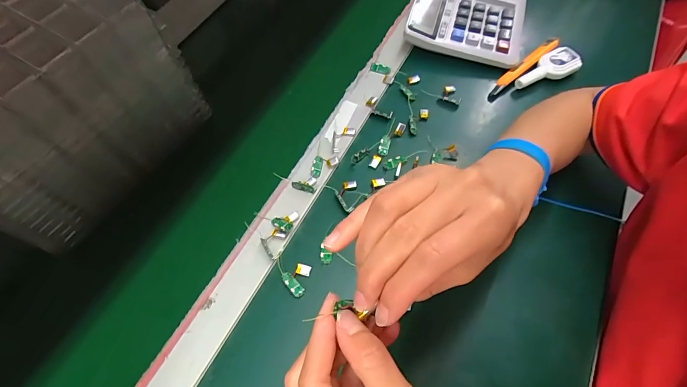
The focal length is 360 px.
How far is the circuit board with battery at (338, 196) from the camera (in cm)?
40.6
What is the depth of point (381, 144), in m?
0.438
